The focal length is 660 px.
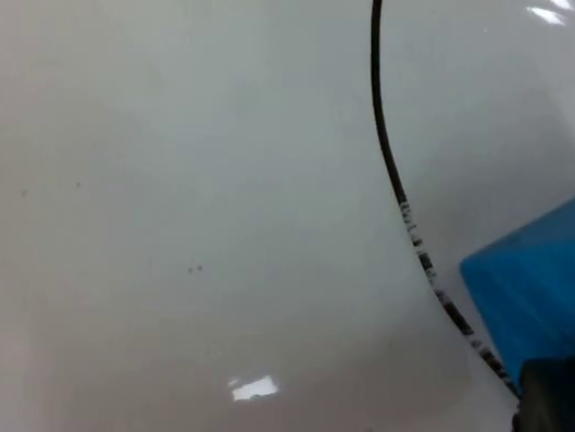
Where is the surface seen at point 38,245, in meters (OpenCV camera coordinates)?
(-0.045, 0.005, 0.124)

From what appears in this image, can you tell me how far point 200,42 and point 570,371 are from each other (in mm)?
94

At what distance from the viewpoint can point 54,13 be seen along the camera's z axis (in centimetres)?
13.2

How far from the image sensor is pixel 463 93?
16.0 centimetres

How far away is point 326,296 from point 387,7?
0.07 metres

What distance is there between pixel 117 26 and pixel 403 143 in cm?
6.6

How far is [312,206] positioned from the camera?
5.62 inches

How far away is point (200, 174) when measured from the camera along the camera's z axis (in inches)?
5.35

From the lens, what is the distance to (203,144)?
0.14m

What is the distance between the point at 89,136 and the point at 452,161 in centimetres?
8.1

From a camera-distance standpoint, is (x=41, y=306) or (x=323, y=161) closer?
(x=41, y=306)

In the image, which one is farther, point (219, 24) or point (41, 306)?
point (219, 24)

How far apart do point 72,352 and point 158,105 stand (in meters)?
0.05

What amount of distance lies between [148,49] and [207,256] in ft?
0.14

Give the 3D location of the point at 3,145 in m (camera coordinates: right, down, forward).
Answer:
(-0.052, -0.013, 0.125)

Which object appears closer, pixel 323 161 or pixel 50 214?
pixel 50 214

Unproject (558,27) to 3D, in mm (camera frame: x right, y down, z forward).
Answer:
(70, -49, 173)

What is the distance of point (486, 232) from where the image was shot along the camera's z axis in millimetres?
156

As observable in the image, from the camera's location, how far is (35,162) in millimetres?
126

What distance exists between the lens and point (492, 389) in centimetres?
15.0

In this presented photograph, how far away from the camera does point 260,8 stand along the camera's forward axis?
146 mm
